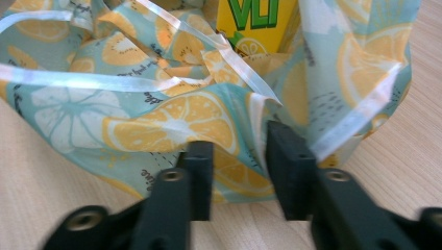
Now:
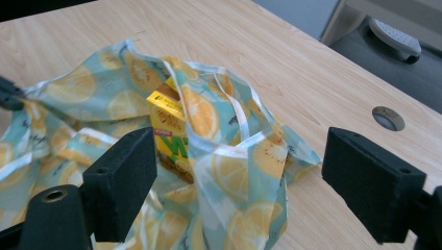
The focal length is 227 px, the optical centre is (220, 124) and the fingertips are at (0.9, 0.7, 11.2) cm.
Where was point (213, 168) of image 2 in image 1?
out of view
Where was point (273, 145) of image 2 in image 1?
out of view
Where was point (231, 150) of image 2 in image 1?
out of view
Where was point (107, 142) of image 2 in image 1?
[156, 12]
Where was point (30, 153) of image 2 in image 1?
[71, 13]
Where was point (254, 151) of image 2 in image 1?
out of view
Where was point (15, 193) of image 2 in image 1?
[52, 51]
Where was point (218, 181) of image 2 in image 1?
out of view
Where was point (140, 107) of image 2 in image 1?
out of view
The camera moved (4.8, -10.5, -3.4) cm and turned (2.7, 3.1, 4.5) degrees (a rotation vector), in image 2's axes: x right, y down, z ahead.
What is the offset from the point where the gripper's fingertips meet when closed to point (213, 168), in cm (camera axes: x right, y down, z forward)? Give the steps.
Same point in image 1: out of view, so can't triangulate
Depth by eye: about 14.9 cm
Right of the camera = (x - centre x) * depth / focal length = (213 - 220) * 14.9 / 227 = -0.5 cm
Down from the camera = (y - centre y) * depth / focal length = (168 - 124) * 14.9 / 227 = 2.9 cm
Offset = (right, down, depth) - fingertips = (-0.5, 2.9, 14.9) - (0.9, 0.7, 11.2) = (-1.4, 2.2, 3.7) cm
Would closing now pinch that exact spot? no
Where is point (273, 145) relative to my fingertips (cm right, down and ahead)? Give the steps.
Same point in image 1: out of view, so can't triangulate
Depth by eye: about 17.0 cm
Right of the camera = (x - centre x) * depth / focal length = (273 - 220) * 17.0 / 227 = 4.0 cm
Down from the camera = (y - centre y) * depth / focal length = (145 - 124) * 17.0 / 227 = 1.6 cm
Offset = (right, down, depth) - fingertips = (4.0, 1.6, 17.0) - (0.9, 0.7, 11.2) = (3.1, 0.9, 5.8) cm
Would closing now pinch that exact spot? no
